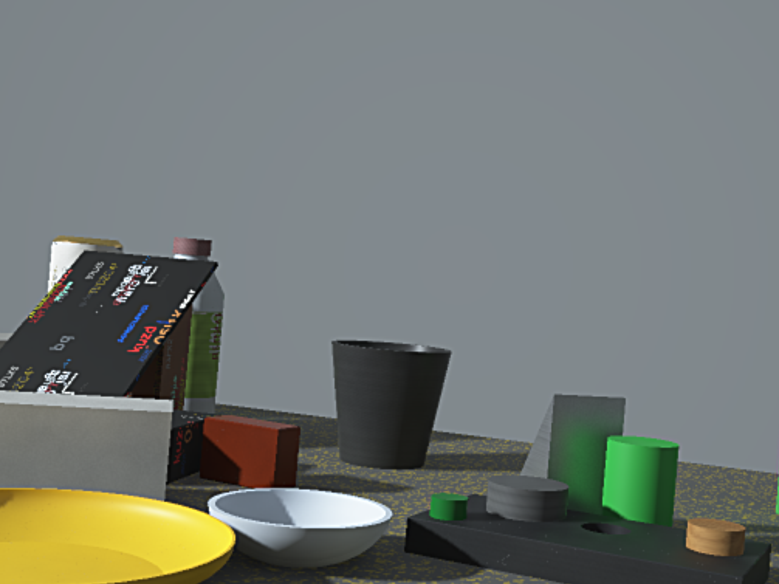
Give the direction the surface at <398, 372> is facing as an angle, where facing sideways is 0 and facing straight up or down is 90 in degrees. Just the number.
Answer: 9
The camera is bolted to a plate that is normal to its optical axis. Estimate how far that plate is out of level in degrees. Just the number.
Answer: 89
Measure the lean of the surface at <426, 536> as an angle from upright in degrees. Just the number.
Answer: 0
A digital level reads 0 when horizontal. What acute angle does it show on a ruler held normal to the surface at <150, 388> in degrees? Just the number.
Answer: 0
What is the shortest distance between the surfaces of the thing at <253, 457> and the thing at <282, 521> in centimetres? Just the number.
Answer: 10
